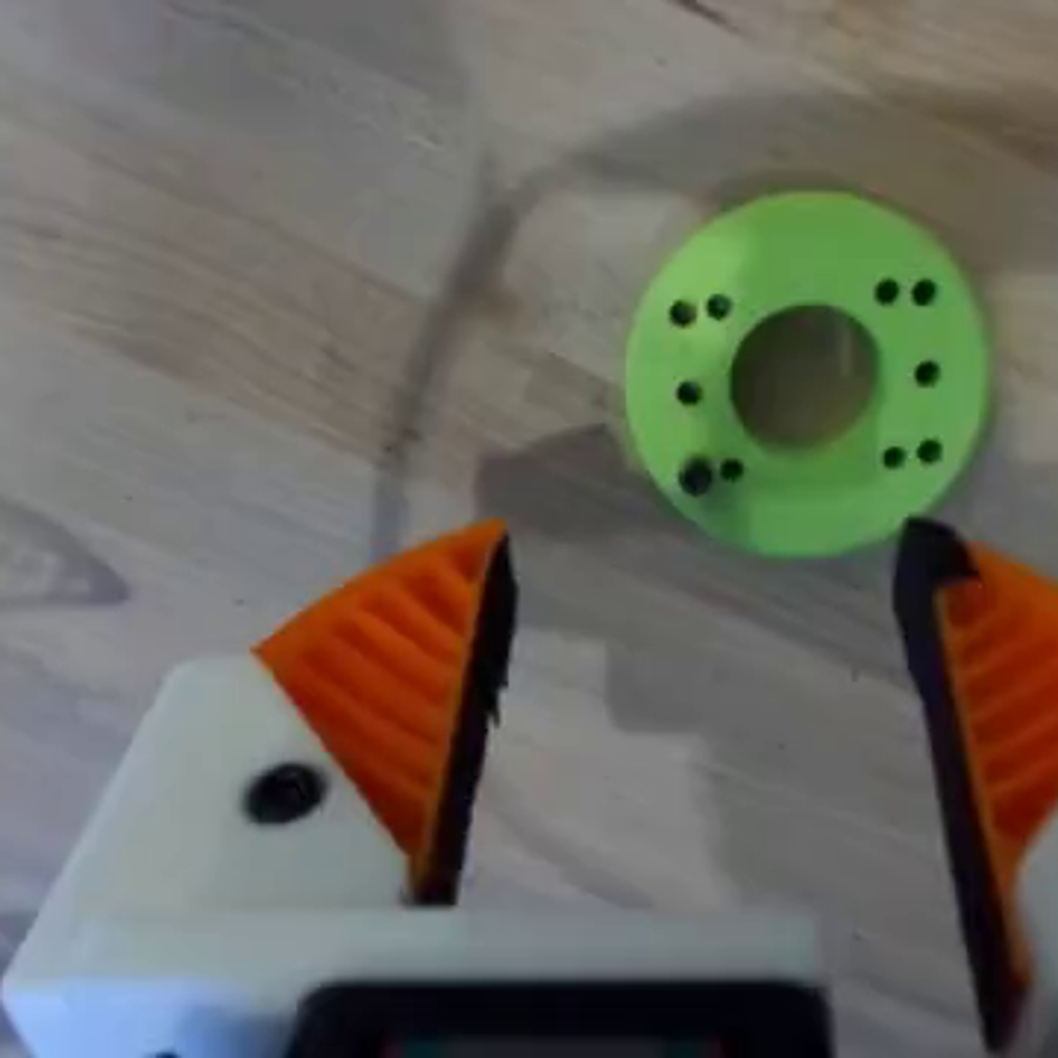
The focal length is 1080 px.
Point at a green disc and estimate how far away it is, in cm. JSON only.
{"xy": [800, 251], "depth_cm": 25.0}
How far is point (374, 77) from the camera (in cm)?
25.9
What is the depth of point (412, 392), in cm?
27.8
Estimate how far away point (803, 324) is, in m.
0.270
